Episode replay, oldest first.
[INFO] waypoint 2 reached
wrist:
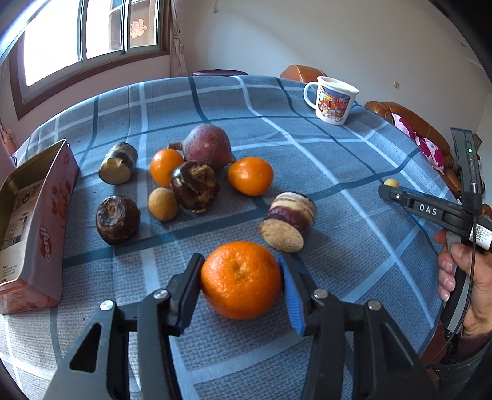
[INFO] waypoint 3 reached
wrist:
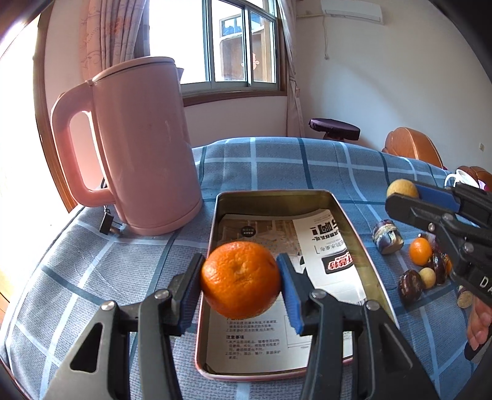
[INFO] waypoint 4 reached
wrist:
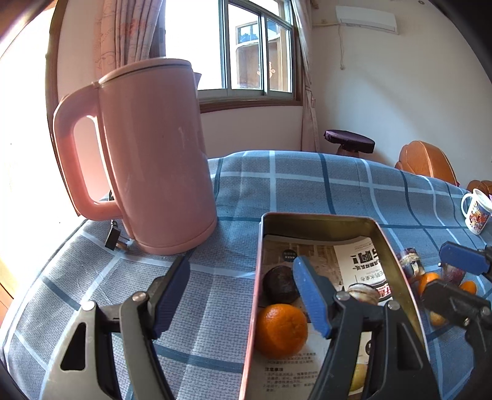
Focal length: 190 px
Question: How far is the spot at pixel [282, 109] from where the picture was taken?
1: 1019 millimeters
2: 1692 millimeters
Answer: 2

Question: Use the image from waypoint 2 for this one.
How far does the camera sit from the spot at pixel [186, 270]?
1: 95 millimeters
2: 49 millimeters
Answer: 1

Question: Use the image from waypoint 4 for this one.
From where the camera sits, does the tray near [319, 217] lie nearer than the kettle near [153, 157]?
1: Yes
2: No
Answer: 2

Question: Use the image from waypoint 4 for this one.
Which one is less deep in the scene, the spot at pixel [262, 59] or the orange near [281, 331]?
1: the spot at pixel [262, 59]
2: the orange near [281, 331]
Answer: 2

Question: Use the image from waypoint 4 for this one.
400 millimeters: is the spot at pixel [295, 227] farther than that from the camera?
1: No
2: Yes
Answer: 1

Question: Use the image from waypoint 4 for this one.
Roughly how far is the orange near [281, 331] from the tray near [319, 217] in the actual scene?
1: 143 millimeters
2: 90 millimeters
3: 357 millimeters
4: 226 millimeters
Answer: 1

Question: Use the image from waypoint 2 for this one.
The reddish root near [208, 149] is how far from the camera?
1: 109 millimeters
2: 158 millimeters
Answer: 2

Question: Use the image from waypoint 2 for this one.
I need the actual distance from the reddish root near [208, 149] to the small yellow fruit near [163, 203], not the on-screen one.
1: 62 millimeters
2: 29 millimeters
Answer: 1

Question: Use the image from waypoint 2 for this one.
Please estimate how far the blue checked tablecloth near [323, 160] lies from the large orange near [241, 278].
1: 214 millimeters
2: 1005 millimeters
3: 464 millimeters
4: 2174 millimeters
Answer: 1

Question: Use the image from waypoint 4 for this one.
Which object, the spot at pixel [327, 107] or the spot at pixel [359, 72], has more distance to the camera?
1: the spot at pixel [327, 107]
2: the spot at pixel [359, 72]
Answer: 1

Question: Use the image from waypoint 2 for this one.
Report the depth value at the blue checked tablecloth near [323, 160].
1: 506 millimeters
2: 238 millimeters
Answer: 2

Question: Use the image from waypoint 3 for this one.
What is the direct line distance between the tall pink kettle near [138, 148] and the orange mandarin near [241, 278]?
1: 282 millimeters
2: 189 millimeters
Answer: 2

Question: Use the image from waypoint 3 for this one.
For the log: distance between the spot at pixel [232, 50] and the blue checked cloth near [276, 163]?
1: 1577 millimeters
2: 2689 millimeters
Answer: 1

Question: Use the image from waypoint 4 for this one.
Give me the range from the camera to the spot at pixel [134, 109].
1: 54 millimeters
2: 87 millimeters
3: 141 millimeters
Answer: 3

